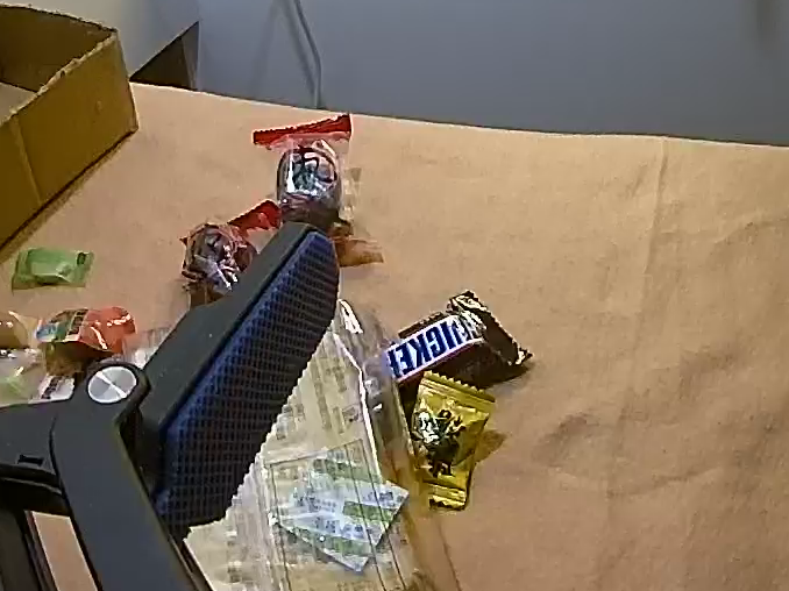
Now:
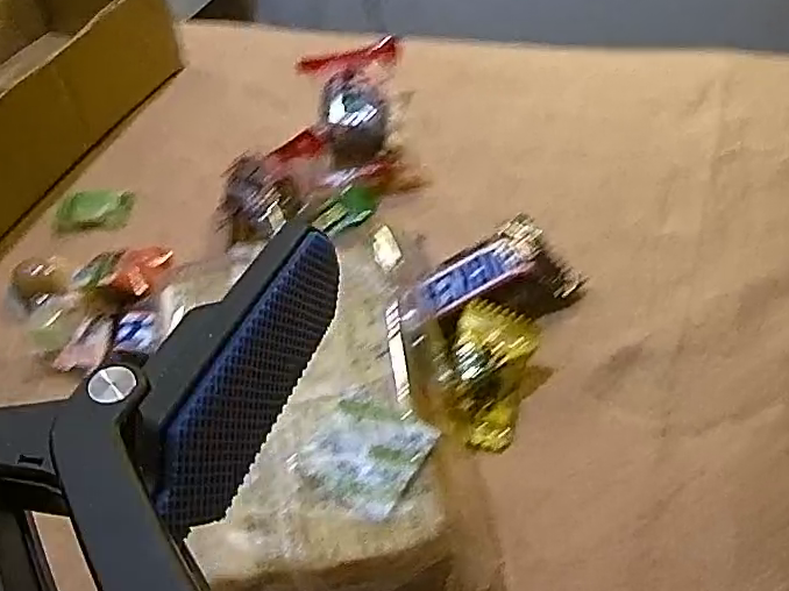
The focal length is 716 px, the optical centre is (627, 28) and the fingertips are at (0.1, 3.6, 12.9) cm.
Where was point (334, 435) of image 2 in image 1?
[310, 493]
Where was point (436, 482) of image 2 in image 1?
[407, 537]
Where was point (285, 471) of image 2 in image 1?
[266, 526]
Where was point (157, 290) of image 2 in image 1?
[124, 350]
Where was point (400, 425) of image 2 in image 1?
[372, 484]
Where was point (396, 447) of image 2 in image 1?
[369, 504]
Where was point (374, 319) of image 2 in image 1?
[345, 386]
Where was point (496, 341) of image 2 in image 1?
[453, 407]
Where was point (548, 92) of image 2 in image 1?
[492, 174]
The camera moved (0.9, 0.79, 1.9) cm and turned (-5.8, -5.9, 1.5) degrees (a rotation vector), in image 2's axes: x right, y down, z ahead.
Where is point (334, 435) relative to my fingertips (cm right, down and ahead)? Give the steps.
Match in image 1: (310, 493)
Lens distortion: too large to triangulate
Depth ~ 15.7 cm
Right of the camera ~ -7.8 cm
Down from the camera ~ 10.9 cm
Offset = (right, down, depth) - fingertips = (-7.8, 10.9, 15.7) - (0.1, 3.6, 12.9) = (-7.9, 7.3, 2.8) cm
Is that point where the fingertips would close? no
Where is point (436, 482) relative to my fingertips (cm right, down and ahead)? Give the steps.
Match in image 1: (407, 537)
Lens distortion: too large to triangulate
Depth ~ 15.3 cm
Right of the camera ~ -4.9 cm
Down from the camera ~ 11.7 cm
Offset = (right, down, depth) - fingertips = (-4.9, 11.7, 15.3) - (0.1, 3.6, 12.9) = (-5.0, 8.1, 2.4) cm
Is that point where the fingertips would close? no
